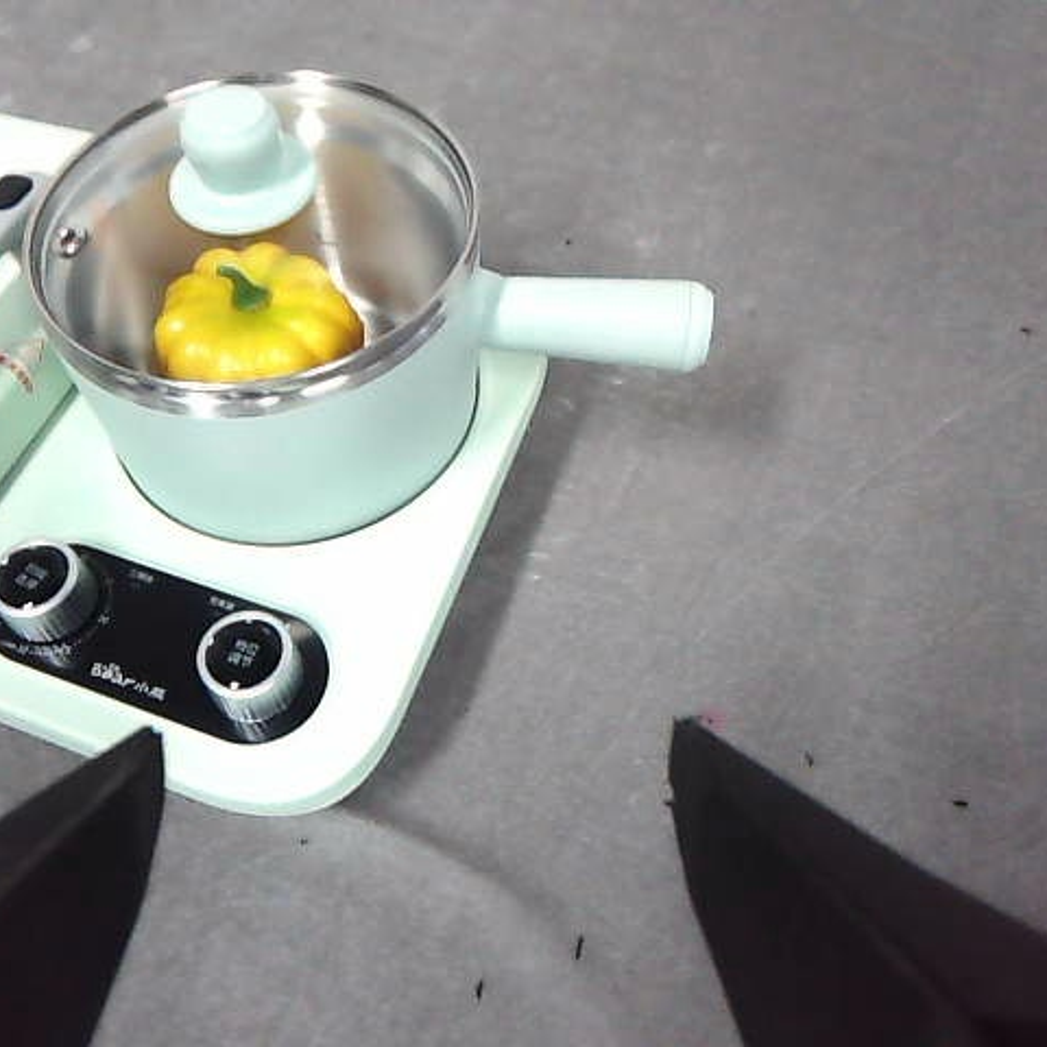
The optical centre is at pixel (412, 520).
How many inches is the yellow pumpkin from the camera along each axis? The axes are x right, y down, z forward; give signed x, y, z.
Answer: (-2.3, -3.0, 14.5)
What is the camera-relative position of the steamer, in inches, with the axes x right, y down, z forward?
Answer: (-1.5, -0.9, 12.8)
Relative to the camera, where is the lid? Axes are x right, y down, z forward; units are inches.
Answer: (-1.9, -3.7, 12.5)
